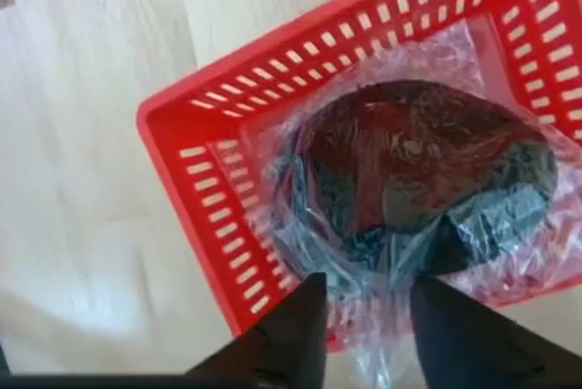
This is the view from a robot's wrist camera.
The Euclidean distance from the gripper fingertips to the package at (424, 182) is 3.5 centimetres.
